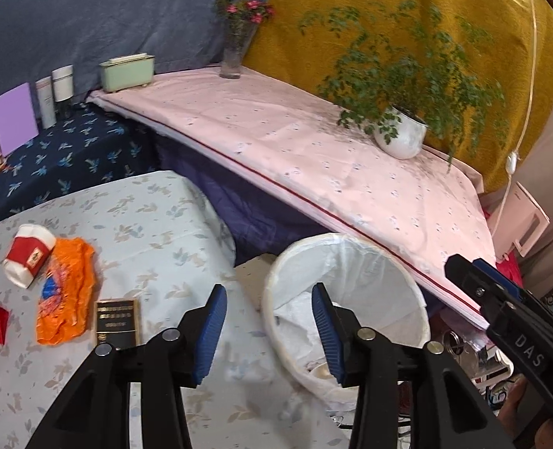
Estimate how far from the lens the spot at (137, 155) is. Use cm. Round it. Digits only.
65
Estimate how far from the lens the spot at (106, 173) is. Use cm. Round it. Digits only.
57
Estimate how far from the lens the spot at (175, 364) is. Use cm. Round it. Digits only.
6
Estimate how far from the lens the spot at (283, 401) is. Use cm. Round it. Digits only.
19
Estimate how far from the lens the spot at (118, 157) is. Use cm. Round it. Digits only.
59
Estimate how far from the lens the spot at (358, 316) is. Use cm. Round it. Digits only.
43
